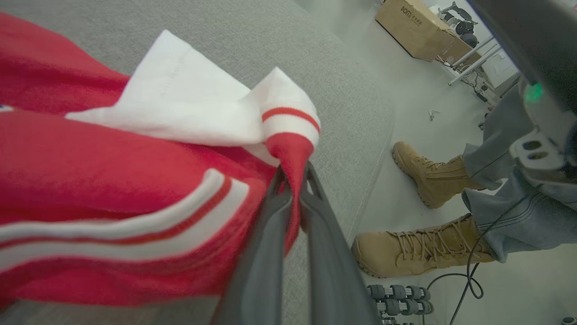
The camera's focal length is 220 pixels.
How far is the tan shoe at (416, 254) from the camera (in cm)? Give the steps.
Real size ≈ 10.5 cm
Edges: (413, 231), (420, 273)
Size in pixels = sqrt((420 - 413)^2 + (273 - 231)^2) = 43 px
Depth = focal length * real size / size in pixels = 220 * 10.5 / 43 = 53.7 cm
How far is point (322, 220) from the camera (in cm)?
7.2
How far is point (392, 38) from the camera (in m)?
1.98
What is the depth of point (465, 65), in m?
2.31
